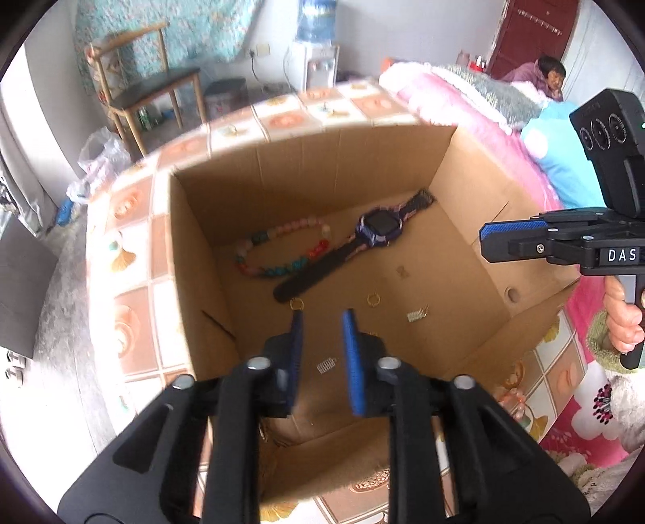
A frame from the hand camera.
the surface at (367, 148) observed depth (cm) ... 21.9
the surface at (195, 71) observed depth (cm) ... 73.3
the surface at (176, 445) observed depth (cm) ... 4.0
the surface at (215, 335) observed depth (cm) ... 14.4
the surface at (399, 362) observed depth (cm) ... 7.7
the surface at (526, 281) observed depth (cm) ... 20.1
